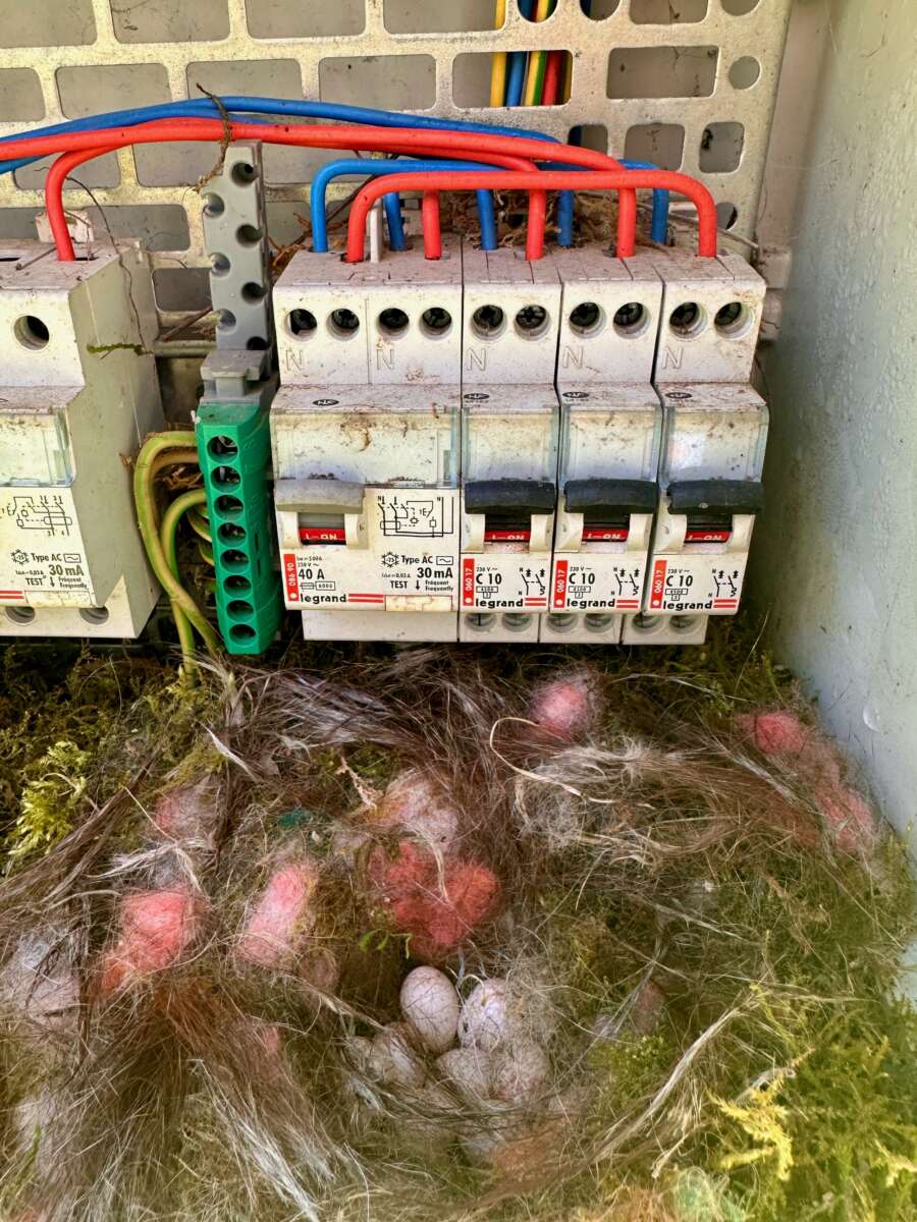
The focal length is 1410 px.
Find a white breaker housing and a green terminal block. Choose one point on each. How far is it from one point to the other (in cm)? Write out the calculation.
White breaker housing: at (603, 444), depth ≈ 26.1 cm
Green terminal block: at (240, 509), depth ≈ 27.2 cm
Difference across the image ≈ 6.9 cm
Depth difference = 27.2 − 26.1 = 1.1 cm
Total distance = √(difference across the image² + depth difference²) = √(6.9² + 1.1²) = 7.0 cm
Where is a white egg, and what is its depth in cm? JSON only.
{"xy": [430, 1007], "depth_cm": 24.2}
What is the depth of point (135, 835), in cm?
26.7
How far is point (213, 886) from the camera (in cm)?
25.7
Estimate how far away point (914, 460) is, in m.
0.253
